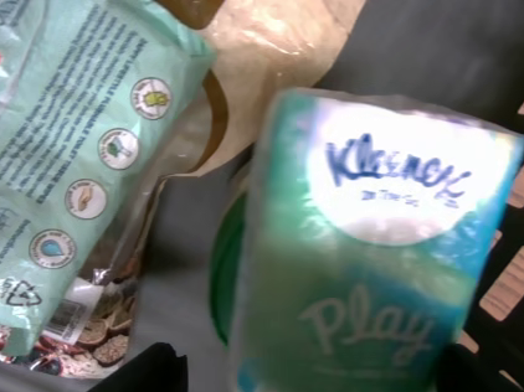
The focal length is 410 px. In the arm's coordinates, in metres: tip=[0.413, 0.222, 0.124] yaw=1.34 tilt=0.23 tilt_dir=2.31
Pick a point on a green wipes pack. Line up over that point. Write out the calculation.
Green wipes pack: pixel (50, 84)
Going straight down, the gripper lands at: (293, 366)
Error right in the picture ~ -0.068 m
Error up in the picture ~ 0.065 m
Picture right, in the arm's axes = (cos(yaw), sin(yaw)) = (cos(1.34), sin(1.34)) = (0.229, 0.973)
Picture up, in the arm's axes = (-sin(yaw), cos(yaw)) = (-0.973, 0.229)
Move = error right * picture right + error up * picture up = -0.068 * (0.229, 0.973) + 0.065 * (-0.973, 0.229) = (-0.079, -0.051) m
Target = tip + move = (0.413, 0.222) + (-0.079, -0.051) = (0.334, 0.171) m
Length of the move = sqrt((-0.079)**2 + (-0.051)**2) = 0.094 m
Already lined up (within 0.02 m)? 0.094 >= 0.02, so no
